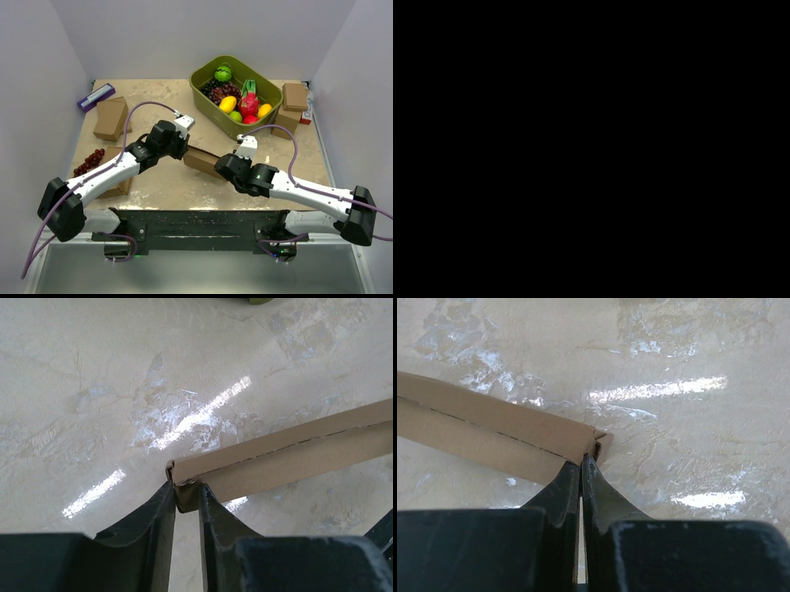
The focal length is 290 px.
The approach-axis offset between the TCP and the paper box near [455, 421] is 2.8 cm.
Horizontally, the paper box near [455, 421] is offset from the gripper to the left.
